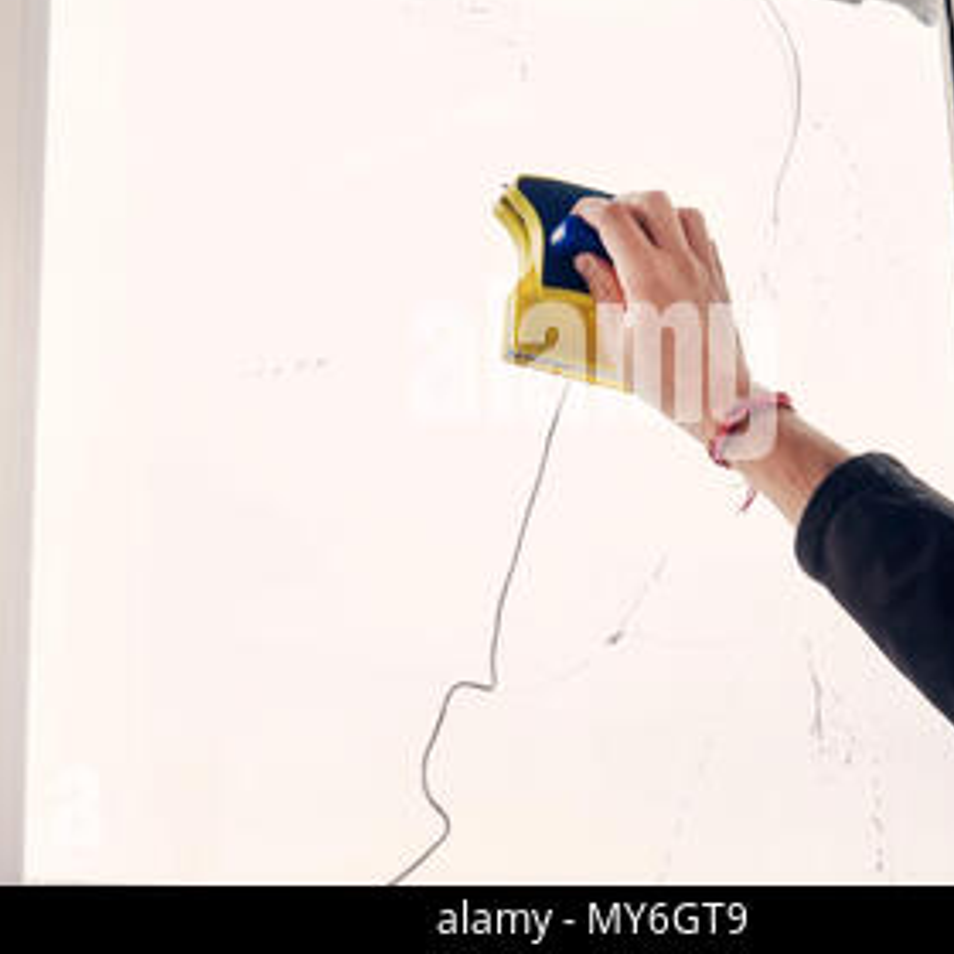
- Who's closer to the camera, the blue and yellow squeegee or pixel (931,366)?
- the blue and yellow squeegee
- Compared with pixel (669,151), is pixel (52,410) closer to the camera? Reply YES or NO.
- YES
- What distance is there between the blue and yellow squeegee @ (553,281) and pixel (931,366)? (Unit: centimetres)
- about 32 cm
- Report the depth value at pixel (339,270). (Unit: centimetres)
- about 99 cm
- distance from pixel (52,410) to pixel (669,151)? (Unit: centimetres)
- about 42 cm
